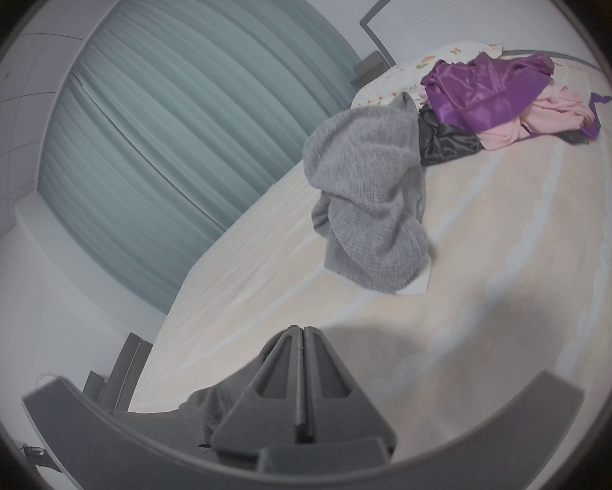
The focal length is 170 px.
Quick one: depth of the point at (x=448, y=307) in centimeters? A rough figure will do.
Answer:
10
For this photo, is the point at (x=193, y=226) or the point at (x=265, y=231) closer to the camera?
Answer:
point at (x=265, y=231)
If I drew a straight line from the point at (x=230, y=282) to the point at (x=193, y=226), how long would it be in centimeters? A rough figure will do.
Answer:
122
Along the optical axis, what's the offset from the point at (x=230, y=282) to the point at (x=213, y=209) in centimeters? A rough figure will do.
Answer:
88
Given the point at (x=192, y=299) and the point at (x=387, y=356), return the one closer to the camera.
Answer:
point at (x=387, y=356)
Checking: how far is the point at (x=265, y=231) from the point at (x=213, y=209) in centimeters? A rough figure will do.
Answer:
104
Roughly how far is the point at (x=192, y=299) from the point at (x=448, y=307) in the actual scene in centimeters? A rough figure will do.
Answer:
74
